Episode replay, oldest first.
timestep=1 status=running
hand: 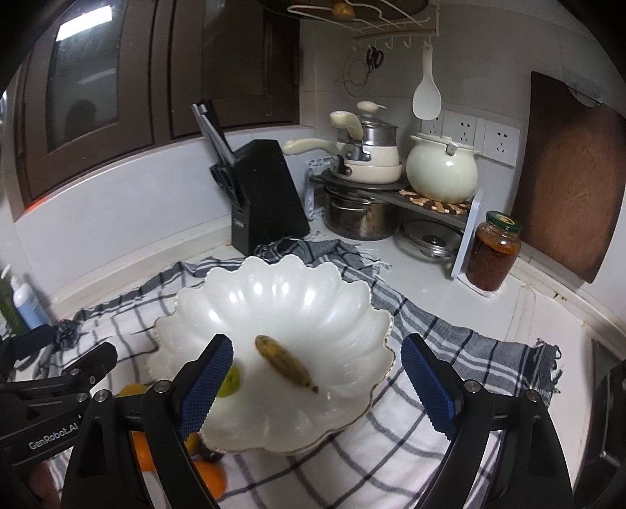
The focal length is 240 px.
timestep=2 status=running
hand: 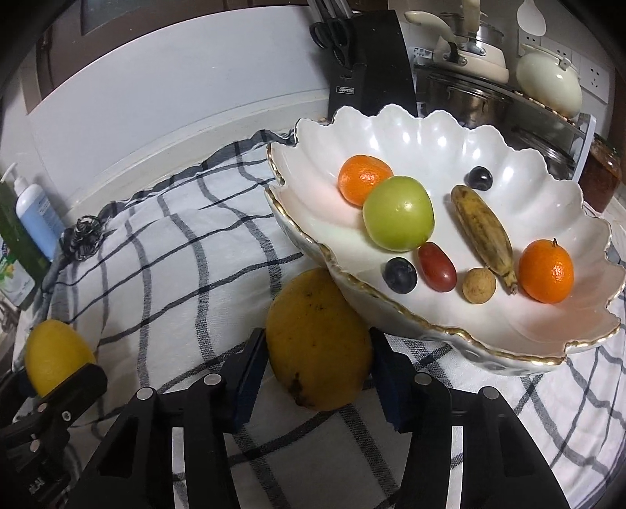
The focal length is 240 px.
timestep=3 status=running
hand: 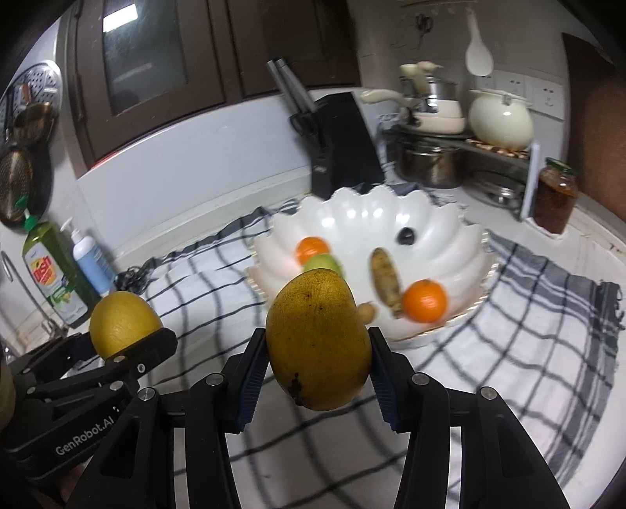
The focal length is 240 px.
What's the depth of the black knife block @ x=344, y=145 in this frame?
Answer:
approximately 44.5 centimeters
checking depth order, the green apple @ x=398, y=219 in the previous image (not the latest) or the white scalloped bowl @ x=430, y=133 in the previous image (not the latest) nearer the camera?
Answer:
the green apple
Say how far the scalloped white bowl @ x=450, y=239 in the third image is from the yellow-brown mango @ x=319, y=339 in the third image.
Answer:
approximately 27.6 centimeters
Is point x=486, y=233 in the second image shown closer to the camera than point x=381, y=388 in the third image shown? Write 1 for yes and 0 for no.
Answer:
0
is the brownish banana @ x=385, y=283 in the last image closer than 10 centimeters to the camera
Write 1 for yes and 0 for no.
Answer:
0
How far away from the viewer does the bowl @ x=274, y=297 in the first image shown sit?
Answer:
approximately 36.2 centimeters
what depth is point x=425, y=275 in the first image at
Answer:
approximately 45.6 centimeters
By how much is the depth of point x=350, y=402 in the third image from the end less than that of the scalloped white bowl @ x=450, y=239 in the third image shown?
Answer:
7.2 centimeters
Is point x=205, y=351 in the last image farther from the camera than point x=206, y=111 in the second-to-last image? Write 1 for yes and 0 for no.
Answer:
0
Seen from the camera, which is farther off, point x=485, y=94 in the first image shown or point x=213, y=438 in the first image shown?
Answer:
point x=485, y=94 in the first image shown
